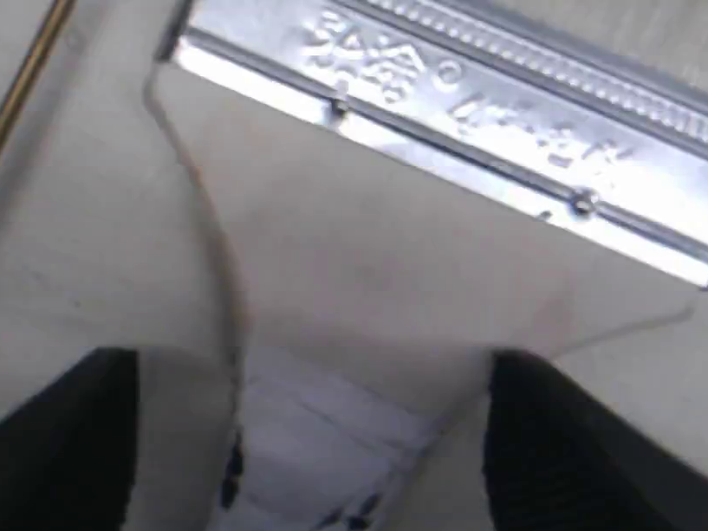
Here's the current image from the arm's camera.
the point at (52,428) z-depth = 0.087 m.
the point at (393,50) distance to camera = 0.121 m.
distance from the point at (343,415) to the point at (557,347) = 0.036 m.
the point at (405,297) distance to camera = 0.125 m.
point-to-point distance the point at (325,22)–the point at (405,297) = 0.045 m.
